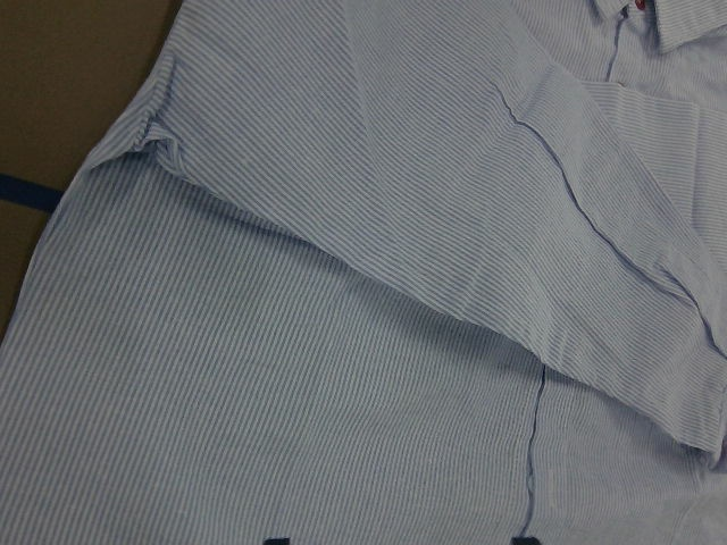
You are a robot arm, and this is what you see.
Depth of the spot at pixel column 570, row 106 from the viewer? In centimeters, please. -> 32.7 cm
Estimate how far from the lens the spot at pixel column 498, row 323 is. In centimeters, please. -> 27.5 cm
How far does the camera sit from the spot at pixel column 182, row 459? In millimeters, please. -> 228 mm
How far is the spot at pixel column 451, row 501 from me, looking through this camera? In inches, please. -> 11.0 in
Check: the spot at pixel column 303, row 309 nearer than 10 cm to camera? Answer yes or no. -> no
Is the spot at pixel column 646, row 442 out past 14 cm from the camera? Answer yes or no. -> yes
